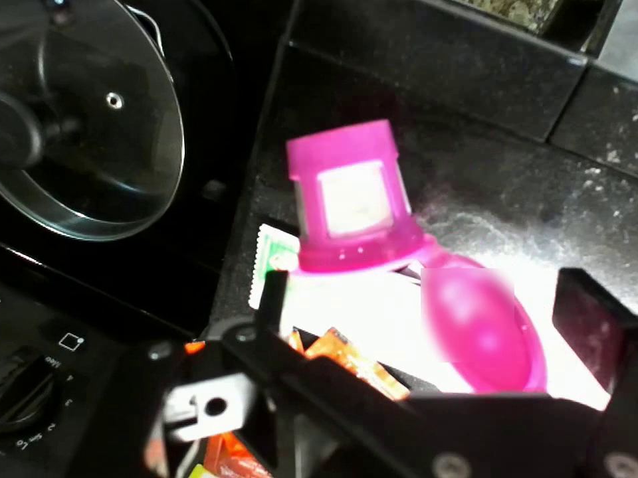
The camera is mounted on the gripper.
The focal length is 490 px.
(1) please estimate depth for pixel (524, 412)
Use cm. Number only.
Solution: 9.1
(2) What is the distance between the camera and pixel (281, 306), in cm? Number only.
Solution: 13.1
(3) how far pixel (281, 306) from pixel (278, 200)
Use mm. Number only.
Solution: 76
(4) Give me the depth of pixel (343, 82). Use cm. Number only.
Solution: 17.3
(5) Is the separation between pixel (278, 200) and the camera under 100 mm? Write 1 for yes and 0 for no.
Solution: 0
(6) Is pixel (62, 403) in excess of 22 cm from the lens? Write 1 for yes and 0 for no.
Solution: 1
